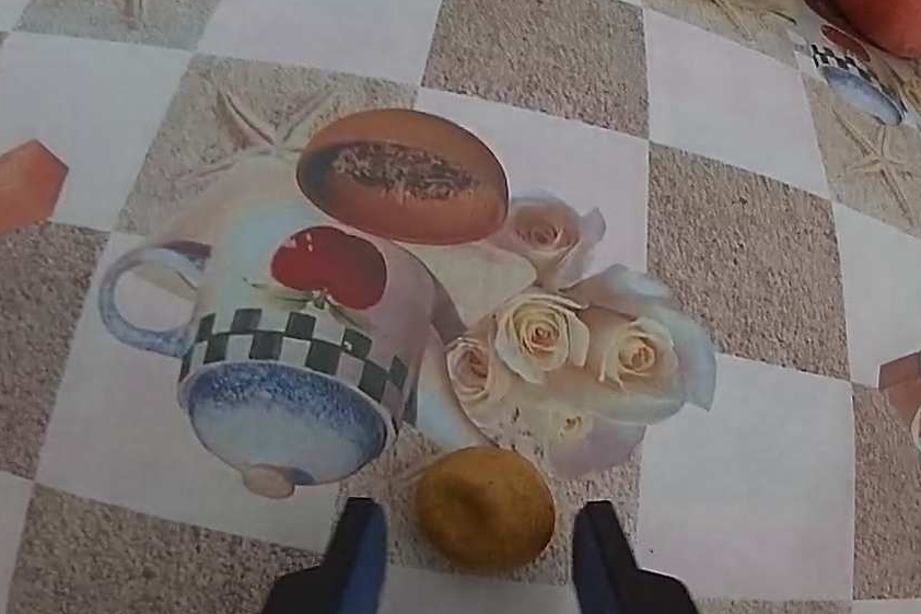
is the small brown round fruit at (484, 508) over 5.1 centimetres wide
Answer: no
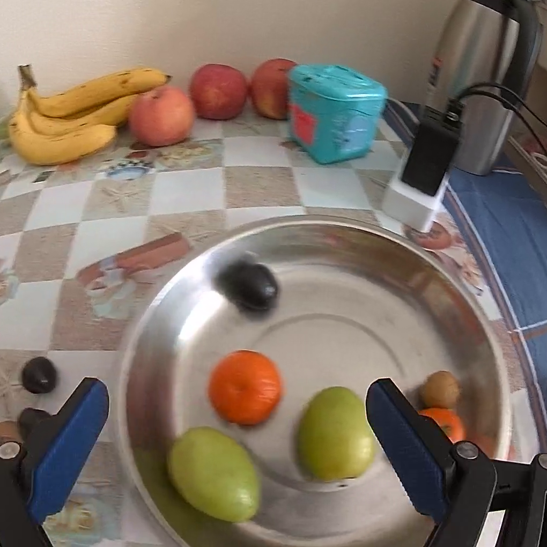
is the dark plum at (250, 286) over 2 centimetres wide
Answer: yes
